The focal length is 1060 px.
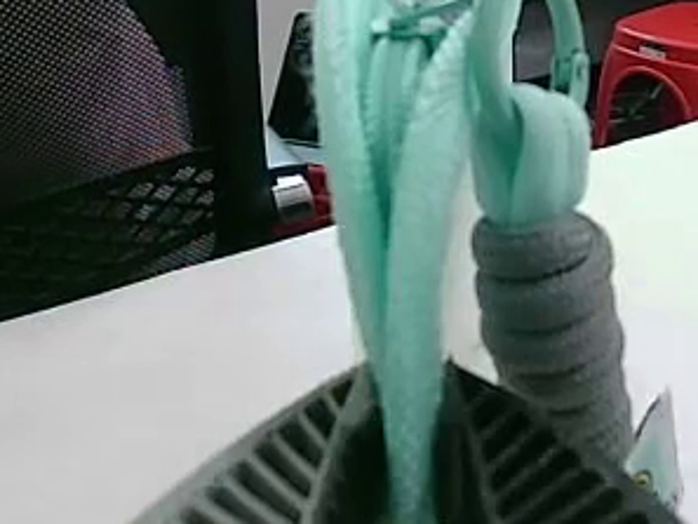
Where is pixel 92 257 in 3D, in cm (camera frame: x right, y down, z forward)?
(-17.9, -0.4, 77.6)

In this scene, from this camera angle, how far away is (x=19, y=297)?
756 mm

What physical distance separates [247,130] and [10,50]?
0.172 meters

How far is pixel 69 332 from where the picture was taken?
46.7 cm

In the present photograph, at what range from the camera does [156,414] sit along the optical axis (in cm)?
40.9

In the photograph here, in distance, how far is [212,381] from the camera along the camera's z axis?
42.0 centimetres

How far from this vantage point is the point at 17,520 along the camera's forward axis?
373 millimetres

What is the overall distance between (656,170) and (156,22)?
0.366 metres

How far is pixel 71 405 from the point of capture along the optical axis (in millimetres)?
423

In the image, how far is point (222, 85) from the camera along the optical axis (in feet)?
2.475

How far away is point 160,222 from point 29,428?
0.388m

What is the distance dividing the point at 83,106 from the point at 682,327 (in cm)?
47.1

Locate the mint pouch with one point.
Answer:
[400, 130]

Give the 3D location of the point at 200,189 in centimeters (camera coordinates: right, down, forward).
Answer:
(-10.9, -5.5, 80.2)

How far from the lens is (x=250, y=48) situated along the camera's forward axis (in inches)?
29.33
